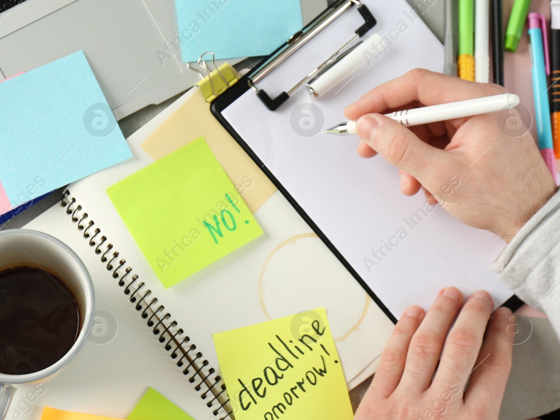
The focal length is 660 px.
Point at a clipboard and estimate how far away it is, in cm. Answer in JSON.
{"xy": [350, 161], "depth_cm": 41.8}
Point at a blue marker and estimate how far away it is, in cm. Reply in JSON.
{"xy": [541, 88], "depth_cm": 41.9}
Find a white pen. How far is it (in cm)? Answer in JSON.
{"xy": [441, 112], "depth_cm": 36.4}
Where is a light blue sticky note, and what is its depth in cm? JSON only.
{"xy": [46, 127], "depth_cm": 41.5}
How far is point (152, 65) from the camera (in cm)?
41.9
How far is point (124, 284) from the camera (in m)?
0.409
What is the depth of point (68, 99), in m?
0.416
